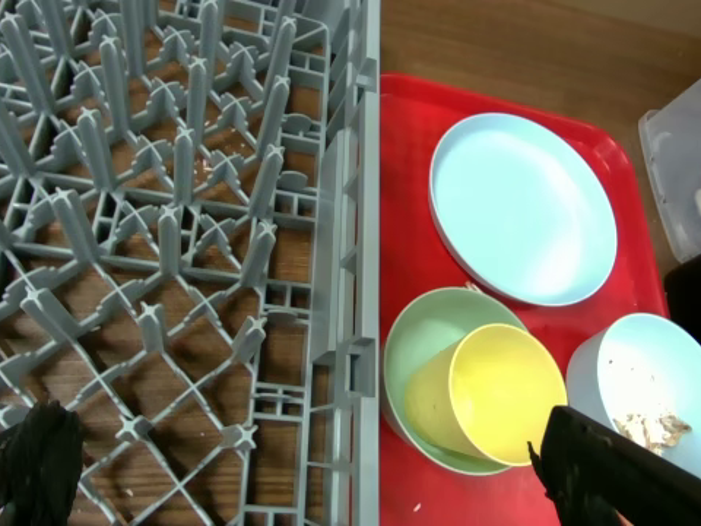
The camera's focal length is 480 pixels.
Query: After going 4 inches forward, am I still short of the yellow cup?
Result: Yes
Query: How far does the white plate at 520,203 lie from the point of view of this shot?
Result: The white plate at 520,203 sits about 16.8 inches away.
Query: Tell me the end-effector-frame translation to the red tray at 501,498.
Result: You'd move 5.2 inches right, 8.7 inches down and 6.0 inches forward.
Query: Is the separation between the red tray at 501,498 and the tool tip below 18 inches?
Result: Yes
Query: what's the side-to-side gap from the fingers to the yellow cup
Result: Probably 4.6 inches right.
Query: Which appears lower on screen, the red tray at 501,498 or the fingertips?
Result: The red tray at 501,498 is lower in the 2D image.
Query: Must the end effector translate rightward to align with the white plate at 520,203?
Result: Yes
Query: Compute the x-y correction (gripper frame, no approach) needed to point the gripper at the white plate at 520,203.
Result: You'd move 7.4 inches right and 2.6 inches down.
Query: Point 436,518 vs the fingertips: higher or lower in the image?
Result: In the image, point 436,518 appears lower than the fingertips.
